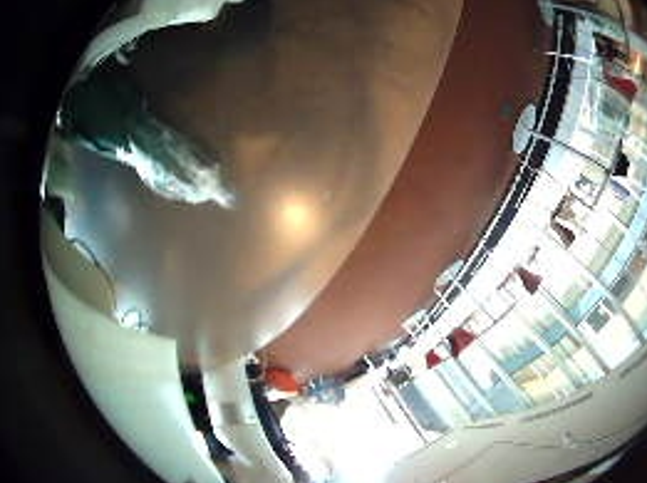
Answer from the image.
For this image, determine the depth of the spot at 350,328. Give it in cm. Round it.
It's 218 cm away.

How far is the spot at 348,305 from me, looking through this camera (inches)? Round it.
I'd say 69 in.

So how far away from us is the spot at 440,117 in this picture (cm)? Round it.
Roughly 75 cm from the viewpoint.

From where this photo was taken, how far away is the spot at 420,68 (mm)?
Somewhere near 59 mm.

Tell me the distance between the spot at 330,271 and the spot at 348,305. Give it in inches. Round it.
About 68 in.

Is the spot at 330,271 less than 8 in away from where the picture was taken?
Yep

